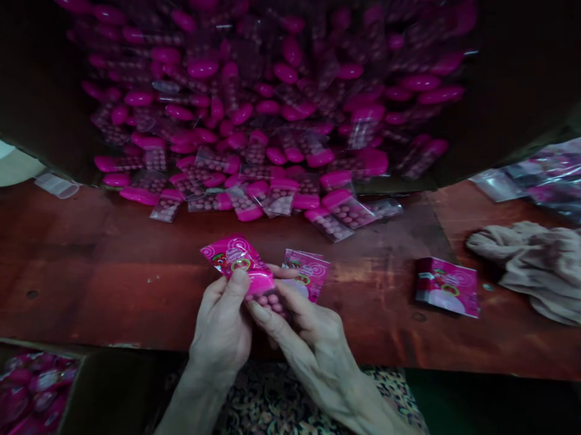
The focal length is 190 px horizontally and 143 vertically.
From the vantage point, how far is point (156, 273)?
0.22m

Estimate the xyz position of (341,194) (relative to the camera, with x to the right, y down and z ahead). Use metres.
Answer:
(0.064, -0.042, 0.288)

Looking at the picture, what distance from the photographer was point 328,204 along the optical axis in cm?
29.0

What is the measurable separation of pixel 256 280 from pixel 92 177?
32.4cm

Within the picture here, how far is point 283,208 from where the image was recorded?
265 millimetres

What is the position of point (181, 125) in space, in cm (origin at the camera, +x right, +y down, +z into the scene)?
(-16.7, -19.3, 26.3)

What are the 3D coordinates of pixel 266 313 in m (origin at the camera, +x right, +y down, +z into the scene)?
(-0.022, 0.115, 0.174)

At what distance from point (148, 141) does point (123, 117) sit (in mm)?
50

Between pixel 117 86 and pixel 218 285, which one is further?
pixel 117 86

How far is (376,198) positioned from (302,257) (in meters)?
0.17

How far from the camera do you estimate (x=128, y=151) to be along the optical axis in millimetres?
263

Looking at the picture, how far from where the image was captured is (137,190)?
243 millimetres

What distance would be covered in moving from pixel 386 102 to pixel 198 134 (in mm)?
287

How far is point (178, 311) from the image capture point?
205mm

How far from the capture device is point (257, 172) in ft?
0.93

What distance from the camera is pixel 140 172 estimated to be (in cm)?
26.3

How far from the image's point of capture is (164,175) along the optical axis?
0.26 meters

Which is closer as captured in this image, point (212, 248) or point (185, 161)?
point (212, 248)

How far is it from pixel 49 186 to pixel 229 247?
35.7 cm

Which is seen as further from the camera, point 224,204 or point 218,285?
point 224,204

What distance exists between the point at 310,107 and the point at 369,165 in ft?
0.45
